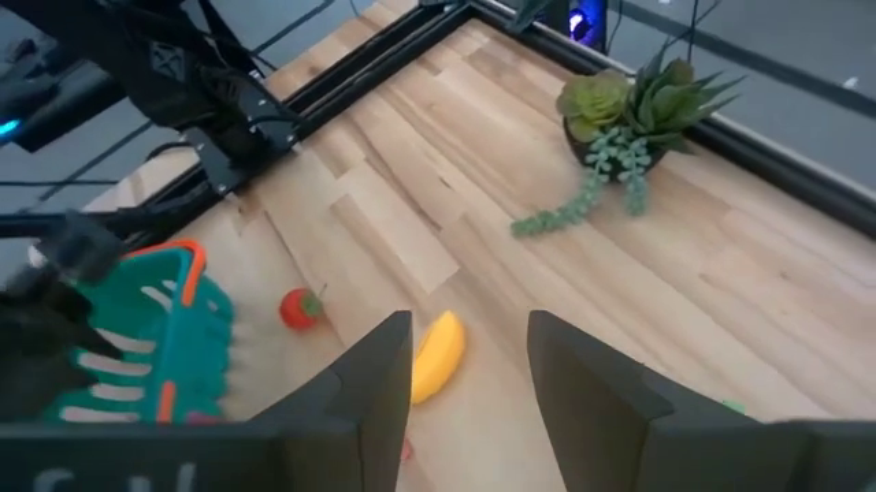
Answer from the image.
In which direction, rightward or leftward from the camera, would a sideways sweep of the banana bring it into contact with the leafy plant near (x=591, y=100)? rightward
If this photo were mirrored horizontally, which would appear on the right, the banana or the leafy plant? the banana
